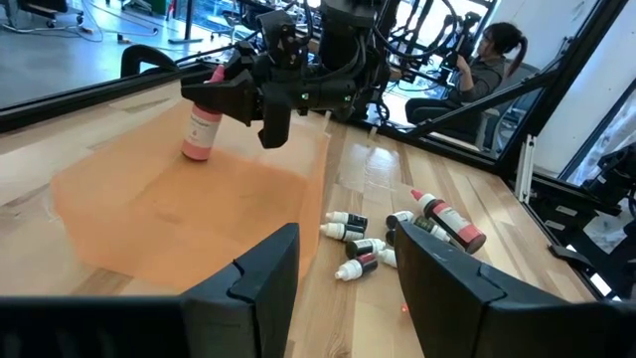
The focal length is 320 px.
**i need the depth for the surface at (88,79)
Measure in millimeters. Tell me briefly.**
Looks like 2468 millimeters.

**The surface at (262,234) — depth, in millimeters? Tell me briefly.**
Estimated at 330 millimeters.

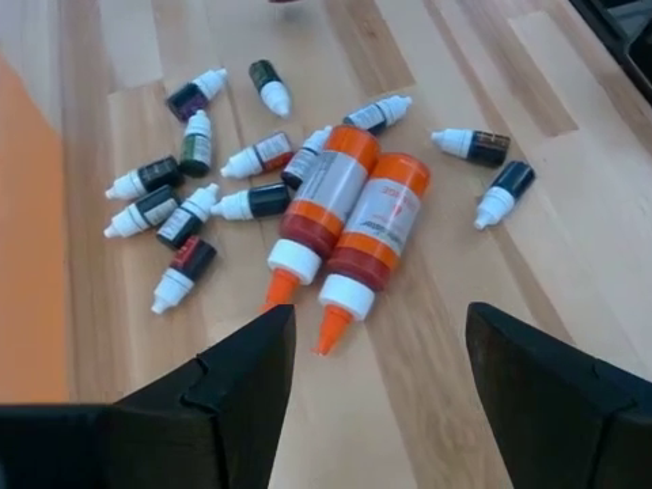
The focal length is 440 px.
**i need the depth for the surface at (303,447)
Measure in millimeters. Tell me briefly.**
Looks like 223 millimeters.

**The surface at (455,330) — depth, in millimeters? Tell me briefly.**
Estimated at 240 millimeters.

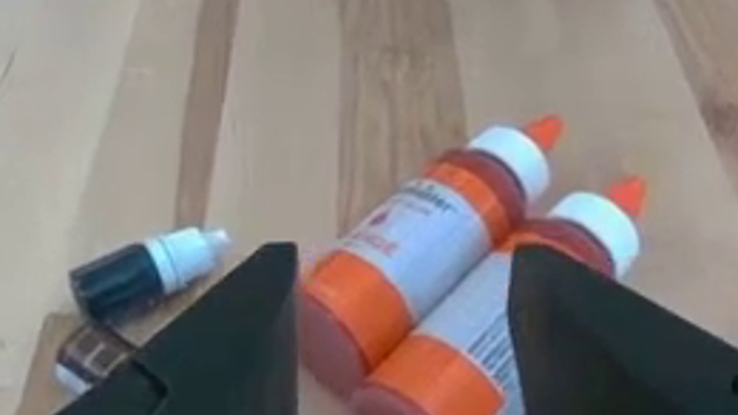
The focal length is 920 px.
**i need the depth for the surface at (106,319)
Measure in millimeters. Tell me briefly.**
Looks like 269 millimeters.

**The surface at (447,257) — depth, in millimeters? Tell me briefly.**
Estimated at 259 millimeters.

